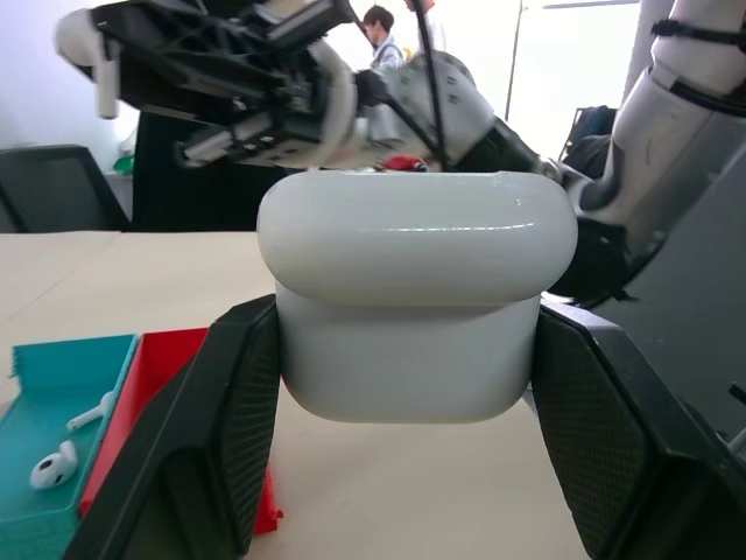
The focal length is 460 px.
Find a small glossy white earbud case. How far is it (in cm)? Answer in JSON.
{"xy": [416, 291], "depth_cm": 7.4}
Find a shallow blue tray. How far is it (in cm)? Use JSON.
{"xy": [47, 396], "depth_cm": 36.0}
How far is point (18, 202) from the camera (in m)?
0.896
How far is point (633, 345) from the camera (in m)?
0.072
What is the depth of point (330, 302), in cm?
7.8
